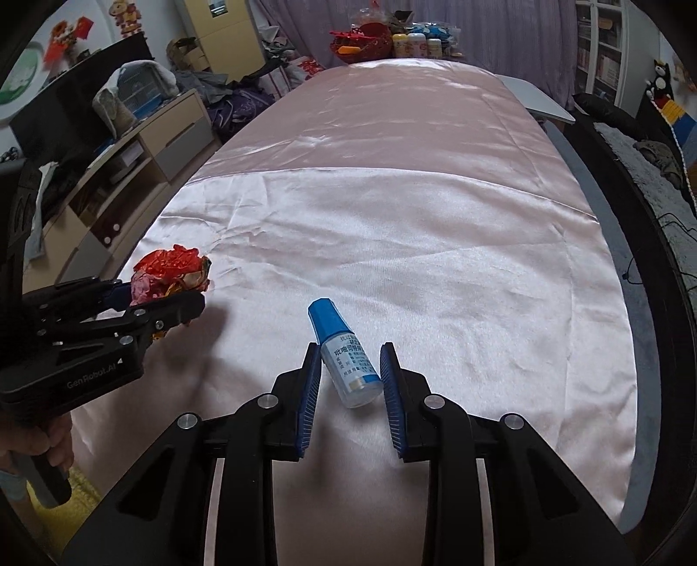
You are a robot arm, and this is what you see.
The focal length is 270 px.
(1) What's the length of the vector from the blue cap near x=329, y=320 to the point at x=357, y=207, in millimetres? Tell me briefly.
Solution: 123 millimeters or so.
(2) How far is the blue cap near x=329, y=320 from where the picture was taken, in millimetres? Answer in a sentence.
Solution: It's roughly 130 millimeters from the lens.
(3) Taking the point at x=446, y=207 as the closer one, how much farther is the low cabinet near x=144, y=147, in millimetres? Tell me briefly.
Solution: Close to 746 millimeters.
